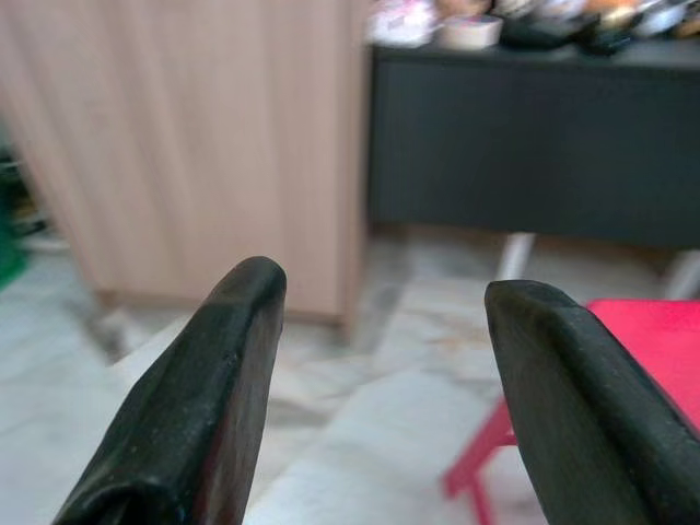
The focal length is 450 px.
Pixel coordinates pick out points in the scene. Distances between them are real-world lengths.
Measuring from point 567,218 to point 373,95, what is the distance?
45.4 cm

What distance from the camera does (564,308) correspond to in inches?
3.02

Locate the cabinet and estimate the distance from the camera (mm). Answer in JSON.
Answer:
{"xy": [209, 142], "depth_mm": 692}

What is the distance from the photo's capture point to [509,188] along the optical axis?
0.862m

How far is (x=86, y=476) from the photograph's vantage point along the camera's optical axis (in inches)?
2.19

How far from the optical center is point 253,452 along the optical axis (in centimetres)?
7.8

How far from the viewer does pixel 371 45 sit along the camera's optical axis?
0.734 meters

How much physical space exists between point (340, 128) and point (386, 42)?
205 millimetres

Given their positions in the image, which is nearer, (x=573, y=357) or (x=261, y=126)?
(x=573, y=357)

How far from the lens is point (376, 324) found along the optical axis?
1000mm

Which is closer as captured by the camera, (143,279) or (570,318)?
(570,318)

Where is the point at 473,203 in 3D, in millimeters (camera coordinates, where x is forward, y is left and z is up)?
(889, -240, 118)

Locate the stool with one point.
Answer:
[645,338]

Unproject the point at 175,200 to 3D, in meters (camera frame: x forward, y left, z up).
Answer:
(0.773, 0.310, 0.109)

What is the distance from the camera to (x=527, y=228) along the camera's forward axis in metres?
0.906

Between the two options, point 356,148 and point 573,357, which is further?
point 356,148

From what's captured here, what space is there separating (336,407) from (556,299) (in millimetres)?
797

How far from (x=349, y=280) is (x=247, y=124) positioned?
1.094ft

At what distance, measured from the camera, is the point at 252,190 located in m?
0.738
